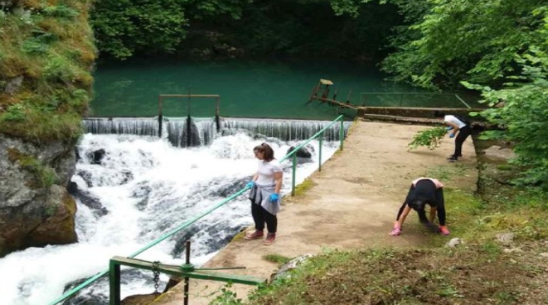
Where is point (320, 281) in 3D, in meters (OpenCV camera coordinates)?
(0.41, 1.14, 5.23)

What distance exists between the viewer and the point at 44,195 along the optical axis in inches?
477

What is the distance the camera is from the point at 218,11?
3390 cm

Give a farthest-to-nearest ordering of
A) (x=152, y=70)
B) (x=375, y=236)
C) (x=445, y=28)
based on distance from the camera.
(x=152, y=70)
(x=445, y=28)
(x=375, y=236)

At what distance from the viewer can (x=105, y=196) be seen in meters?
15.4

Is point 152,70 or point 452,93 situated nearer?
point 452,93

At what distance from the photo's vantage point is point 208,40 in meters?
36.8

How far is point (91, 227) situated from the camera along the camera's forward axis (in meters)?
13.6

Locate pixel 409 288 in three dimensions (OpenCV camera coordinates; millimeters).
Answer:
(1136, 1133, 4910)

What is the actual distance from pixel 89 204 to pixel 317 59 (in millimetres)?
25262

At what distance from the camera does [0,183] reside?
37.8 feet

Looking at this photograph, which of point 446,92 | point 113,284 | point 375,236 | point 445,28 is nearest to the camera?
point 113,284

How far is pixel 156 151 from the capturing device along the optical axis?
715 inches

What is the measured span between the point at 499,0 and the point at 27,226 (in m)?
10.5

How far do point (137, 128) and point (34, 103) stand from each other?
6322mm

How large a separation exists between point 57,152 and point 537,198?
9.47 metres

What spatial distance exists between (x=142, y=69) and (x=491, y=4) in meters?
22.8

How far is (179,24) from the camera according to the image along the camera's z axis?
102ft

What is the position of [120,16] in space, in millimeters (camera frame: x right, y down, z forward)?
(-7532, -6637, 29211)

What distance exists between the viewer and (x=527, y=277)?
214 inches

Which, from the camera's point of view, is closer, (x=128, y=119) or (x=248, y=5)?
(x=128, y=119)

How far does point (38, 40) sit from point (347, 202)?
857 cm

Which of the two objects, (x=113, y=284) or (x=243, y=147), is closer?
(x=113, y=284)
